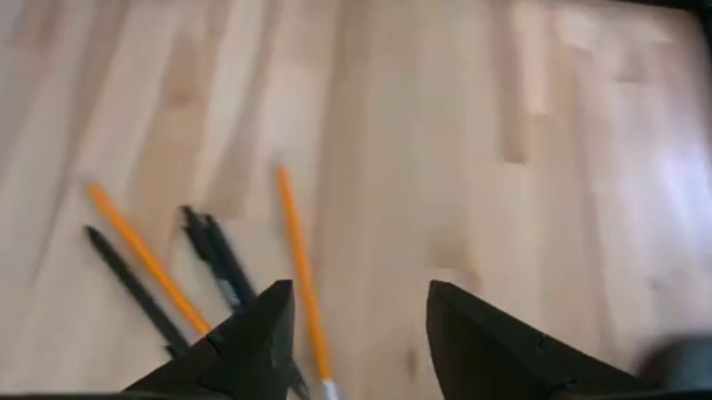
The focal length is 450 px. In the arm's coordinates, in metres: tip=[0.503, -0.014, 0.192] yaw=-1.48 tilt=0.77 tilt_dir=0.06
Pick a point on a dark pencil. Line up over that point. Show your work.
Dark pencil: pixel (96, 234)
Where the gripper would land: (331, 377)
Gap right in the image: about -0.163 m
Gap up in the image: about 0.091 m
Image right, in the arm's axes = (cos(yaw), sin(yaw)) = (cos(-1.48), sin(-1.48)) = (0.091, -0.996)
Image up, in the arm's axes = (-sin(yaw), cos(yaw)) = (0.996, 0.091)
Move = gap right * image right + gap up * image up = -0.163 * (0.091, -0.996) + 0.091 * (0.996, 0.091) = (0.076, 0.171) m
Goal = tip + move = (0.503, -0.014) + (0.076, 0.171) = (0.579, 0.157) m
Distance to move = sqrt(0.076^2 + 0.171^2) = 0.187 m
Lined up before the move (within 0.02 m)? 0.187 >= 0.02, so no
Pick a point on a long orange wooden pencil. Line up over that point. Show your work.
Long orange wooden pencil: pixel (102, 200)
Where the gripper would land: (331, 377)
Gap right in the image: about -0.166 m
Gap up in the image: about 0.119 m
Image right, in the arm's axes = (cos(yaw), sin(yaw)) = (cos(-1.48), sin(-1.48)) = (0.091, -0.996)
Image up, in the arm's axes = (-sin(yaw), cos(yaw)) = (0.996, 0.091)
Move = gap right * image right + gap up * image up = -0.166 * (0.091, -0.996) + 0.119 * (0.996, 0.091) = (0.103, 0.176) m
Goal = tip + move = (0.503, -0.014) + (0.103, 0.176) = (0.606, 0.162) m
Distance to move = sqrt(0.103^2 + 0.176^2) = 0.204 m
Lined up before the move (within 0.02 m)? 0.204 >= 0.02, so no
